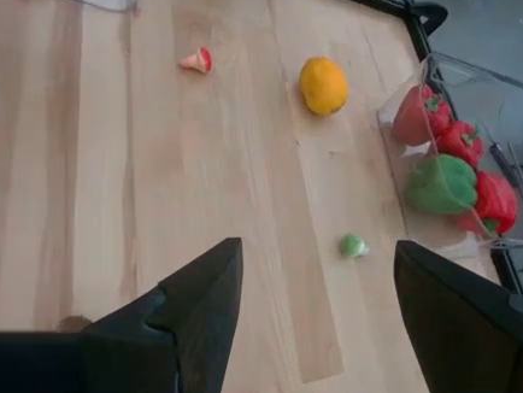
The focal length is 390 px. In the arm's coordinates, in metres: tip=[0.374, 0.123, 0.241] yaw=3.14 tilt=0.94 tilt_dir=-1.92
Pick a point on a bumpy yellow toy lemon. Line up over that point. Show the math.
Bumpy yellow toy lemon: at (322, 76)
Spot straight below the gripper: (167, 347)
Gap right in the picture ≈ 0.134 m
Gap up in the picture ≈ 0.310 m
Picture right, in the arm's axes = (cos(yaw), sin(yaw)) = (cos(3.14), sin(3.14)) = (-1.000, 0.002)
Picture up, in the arm's axes = (-sin(yaw), cos(yaw)) = (-0.002, -1.000)
Move = gap right · picture right + gap up · picture up = 0.134 · (-1.000, 0.002) + 0.310 · (-0.002, -1.000) = (-0.135, -0.310) m
New position = tip + move = (0.374, 0.123) + (-0.135, -0.310) = (0.239, -0.187) m
Length of the move = √((-0.135)² + (-0.310)²) = 0.338 m
Lined up before moving (within 0.02 m)? 0.338 ≥ 0.02, so no
